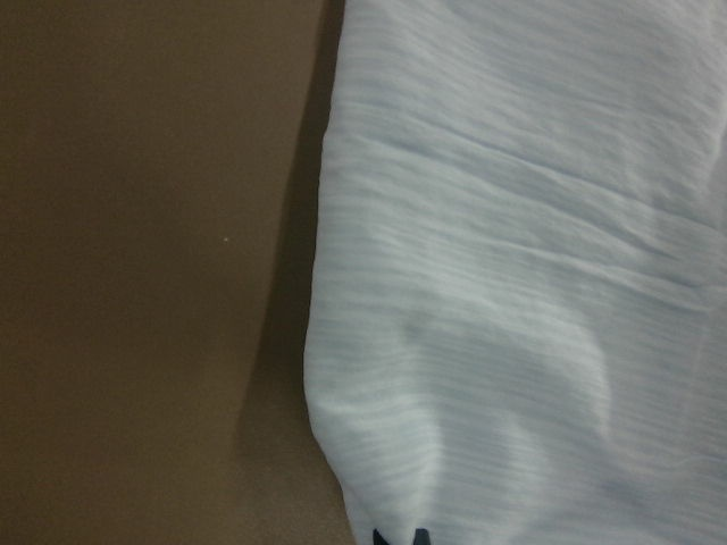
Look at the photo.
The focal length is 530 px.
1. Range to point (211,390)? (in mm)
It's roughly 164 millimeters from the lens.
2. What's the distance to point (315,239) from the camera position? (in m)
Approximately 0.169 meters.
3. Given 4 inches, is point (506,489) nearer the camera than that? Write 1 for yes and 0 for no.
0
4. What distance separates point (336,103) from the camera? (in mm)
The depth is 163 millimeters.
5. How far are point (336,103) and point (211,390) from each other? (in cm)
About 9.7 centimeters apart.
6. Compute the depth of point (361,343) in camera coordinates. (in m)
About 0.162 meters from the camera.
